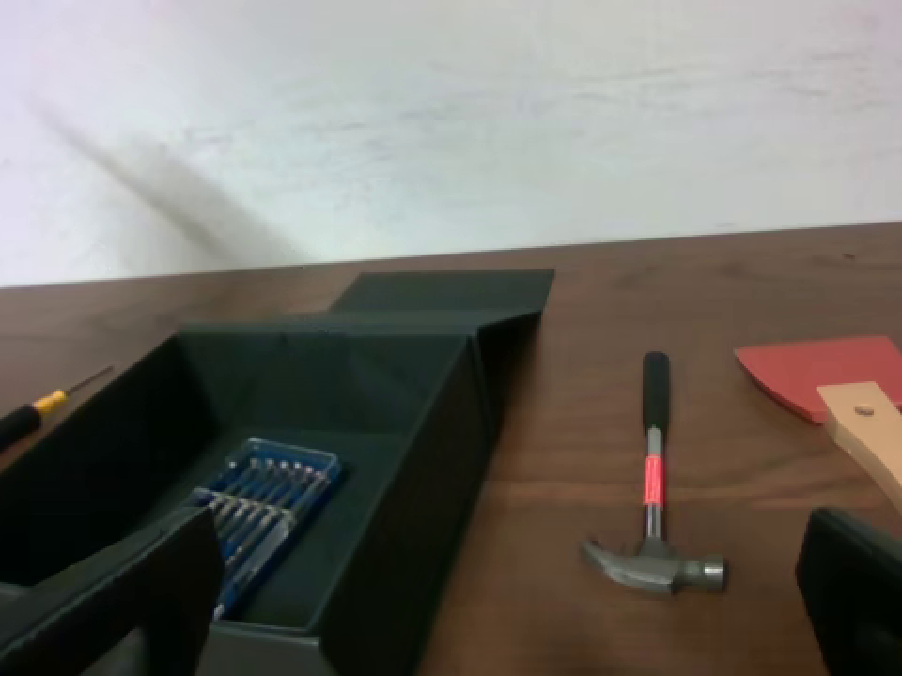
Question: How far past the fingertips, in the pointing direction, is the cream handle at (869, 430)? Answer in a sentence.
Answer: Ignoring sideways offset, the cream handle is ahead of the fingertips along the gripper's pointing direction by 196 mm.

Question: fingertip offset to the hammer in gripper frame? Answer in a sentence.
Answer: Seen from the gripper's frame, the fingertips reach the hammer by moving 65 mm right, 135 mm down and 129 mm forward.

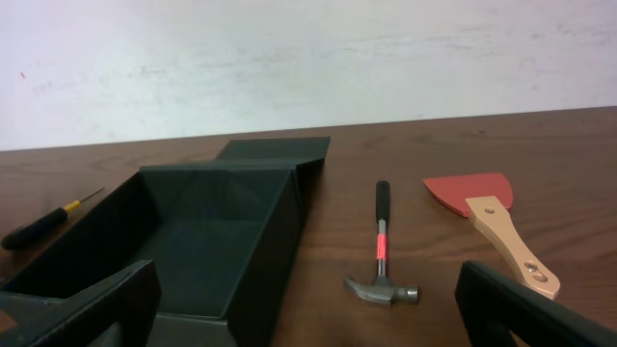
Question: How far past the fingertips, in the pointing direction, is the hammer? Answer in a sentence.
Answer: Ignoring sideways offset, the hammer is ahead of the fingertips along the gripper's pointing direction by 130 mm.

